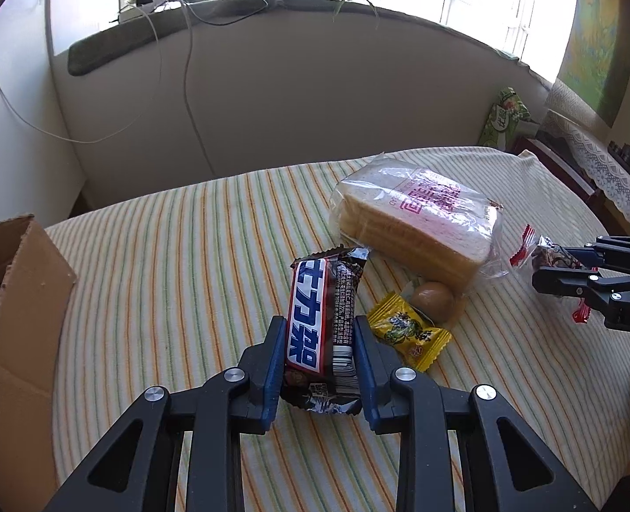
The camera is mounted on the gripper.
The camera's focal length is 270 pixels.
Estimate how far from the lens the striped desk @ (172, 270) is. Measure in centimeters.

16.0

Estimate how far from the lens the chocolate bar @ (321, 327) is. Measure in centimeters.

10.7

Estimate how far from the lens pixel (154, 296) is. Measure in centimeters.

14.7

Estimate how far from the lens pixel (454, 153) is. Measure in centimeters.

28.7

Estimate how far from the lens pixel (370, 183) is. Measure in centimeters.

16.1

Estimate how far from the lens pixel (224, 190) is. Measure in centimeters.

21.3

